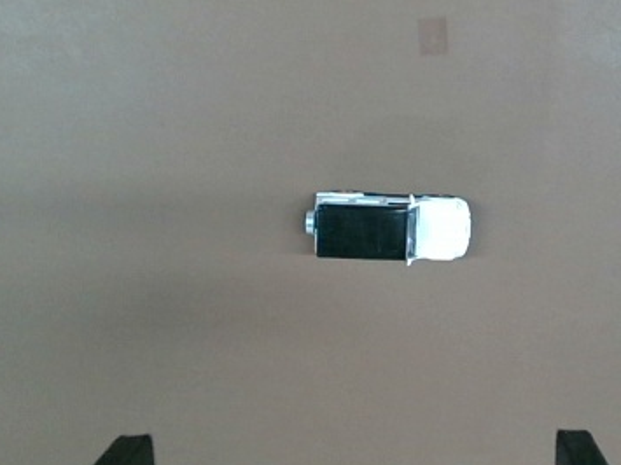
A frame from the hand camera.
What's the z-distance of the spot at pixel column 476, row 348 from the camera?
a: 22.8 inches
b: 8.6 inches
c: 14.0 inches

a

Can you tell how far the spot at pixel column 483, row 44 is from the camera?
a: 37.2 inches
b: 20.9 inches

b

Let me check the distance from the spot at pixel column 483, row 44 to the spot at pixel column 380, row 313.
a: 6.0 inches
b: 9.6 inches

b

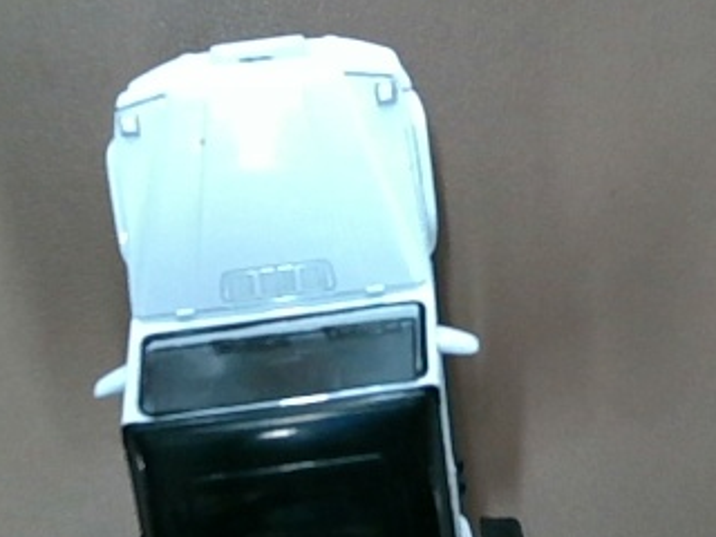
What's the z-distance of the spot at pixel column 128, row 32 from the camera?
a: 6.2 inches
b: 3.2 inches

a

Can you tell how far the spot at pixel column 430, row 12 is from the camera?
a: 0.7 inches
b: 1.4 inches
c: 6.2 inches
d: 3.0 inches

c

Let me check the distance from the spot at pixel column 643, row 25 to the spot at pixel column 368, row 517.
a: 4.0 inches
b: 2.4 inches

a

